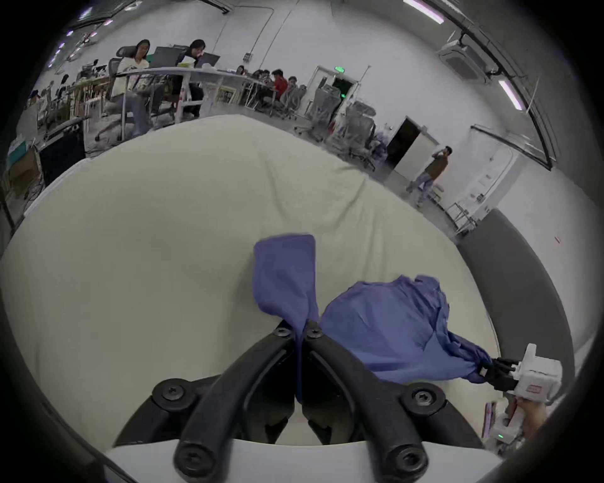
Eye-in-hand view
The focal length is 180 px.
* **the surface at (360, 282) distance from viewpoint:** 14.5 in
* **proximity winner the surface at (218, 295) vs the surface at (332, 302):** the surface at (218, 295)
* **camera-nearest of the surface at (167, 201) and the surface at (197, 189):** the surface at (167, 201)
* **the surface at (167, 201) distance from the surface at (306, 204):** 13.7 in
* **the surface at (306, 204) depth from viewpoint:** 19.2 in
